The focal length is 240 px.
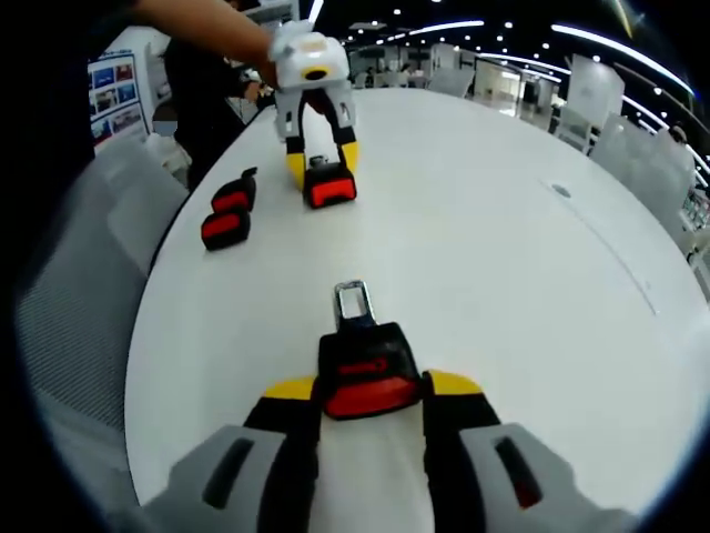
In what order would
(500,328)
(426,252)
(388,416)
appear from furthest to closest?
1. (426,252)
2. (500,328)
3. (388,416)

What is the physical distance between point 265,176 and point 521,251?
0.35 m

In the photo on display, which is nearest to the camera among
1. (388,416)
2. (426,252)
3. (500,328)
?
(388,416)

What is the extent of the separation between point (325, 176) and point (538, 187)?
1.035 ft

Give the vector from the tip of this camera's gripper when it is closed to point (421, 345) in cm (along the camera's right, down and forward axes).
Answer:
(3.2, -1.7, 1.1)

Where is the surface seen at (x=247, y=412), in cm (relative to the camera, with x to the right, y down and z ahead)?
(-7.0, 8.5, 11.1)

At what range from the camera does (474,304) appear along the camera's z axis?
0.15 metres

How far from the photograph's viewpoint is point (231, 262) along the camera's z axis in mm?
196

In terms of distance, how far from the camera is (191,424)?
10.0 cm

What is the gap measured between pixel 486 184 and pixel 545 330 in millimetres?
210

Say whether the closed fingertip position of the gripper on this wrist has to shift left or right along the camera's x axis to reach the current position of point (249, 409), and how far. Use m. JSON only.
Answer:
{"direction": "left", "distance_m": 0.073}

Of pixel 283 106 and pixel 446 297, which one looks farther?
pixel 283 106

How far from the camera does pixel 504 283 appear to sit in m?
0.16

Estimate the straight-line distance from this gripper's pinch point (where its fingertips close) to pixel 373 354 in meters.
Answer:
0.03

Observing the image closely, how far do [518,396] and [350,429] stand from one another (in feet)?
0.34

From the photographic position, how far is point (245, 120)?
2.774 feet

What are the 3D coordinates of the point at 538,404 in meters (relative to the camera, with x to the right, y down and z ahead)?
(0.111, 0.083, 0.099)

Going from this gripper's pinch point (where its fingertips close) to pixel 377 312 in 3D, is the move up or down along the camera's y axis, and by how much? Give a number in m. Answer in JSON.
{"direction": "up", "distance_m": 0.035}

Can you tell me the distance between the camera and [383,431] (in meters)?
0.10

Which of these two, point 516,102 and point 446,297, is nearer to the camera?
point 446,297

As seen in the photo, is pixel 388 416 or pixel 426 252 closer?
pixel 388 416

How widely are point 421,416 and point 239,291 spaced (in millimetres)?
161

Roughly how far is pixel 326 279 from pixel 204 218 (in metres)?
0.22

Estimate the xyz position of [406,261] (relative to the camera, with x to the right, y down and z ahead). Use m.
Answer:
(0.034, -0.009, 0.183)

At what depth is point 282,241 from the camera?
0.21 m

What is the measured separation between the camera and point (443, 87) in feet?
3.79

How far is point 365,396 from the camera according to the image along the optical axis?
0.09 m
